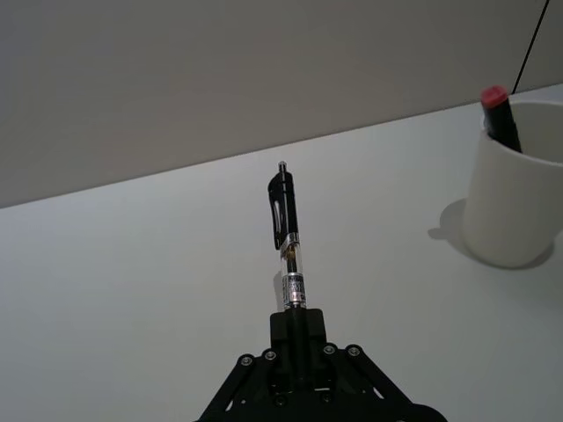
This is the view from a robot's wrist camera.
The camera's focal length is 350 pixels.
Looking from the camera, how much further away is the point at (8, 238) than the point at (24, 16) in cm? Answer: 6.1 cm
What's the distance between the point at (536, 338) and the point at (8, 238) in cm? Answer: 47.0 cm
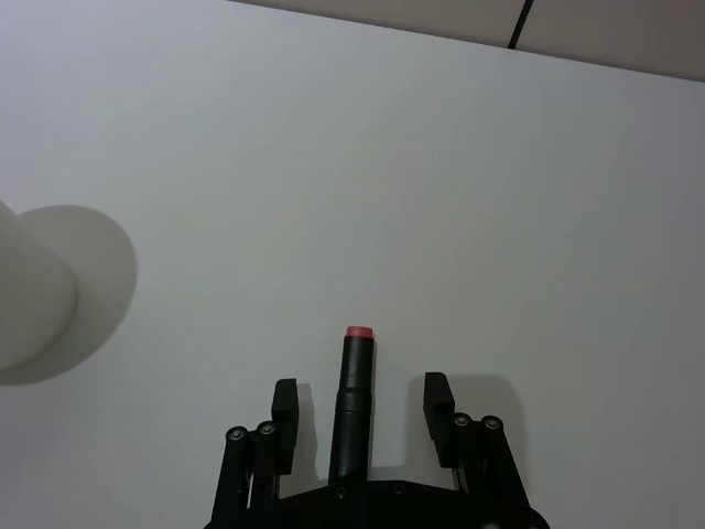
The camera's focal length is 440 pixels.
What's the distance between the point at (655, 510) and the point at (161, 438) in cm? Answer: 21.3 cm
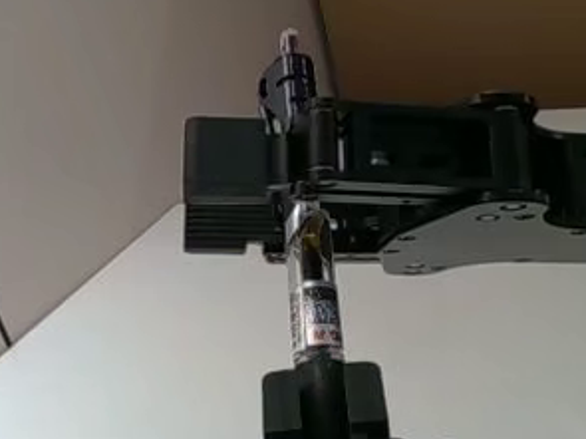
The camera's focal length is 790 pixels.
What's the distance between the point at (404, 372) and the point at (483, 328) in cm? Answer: 6.2 cm
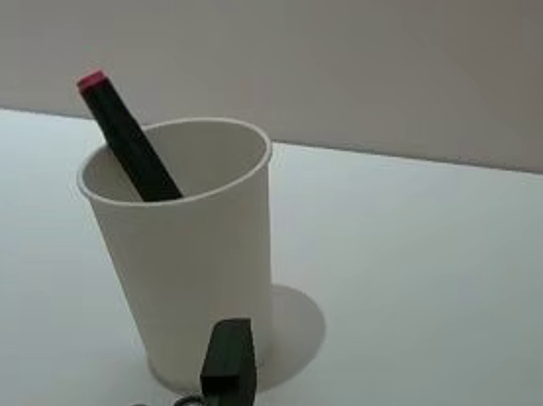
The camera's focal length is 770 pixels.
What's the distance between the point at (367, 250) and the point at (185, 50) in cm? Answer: 25.2 cm
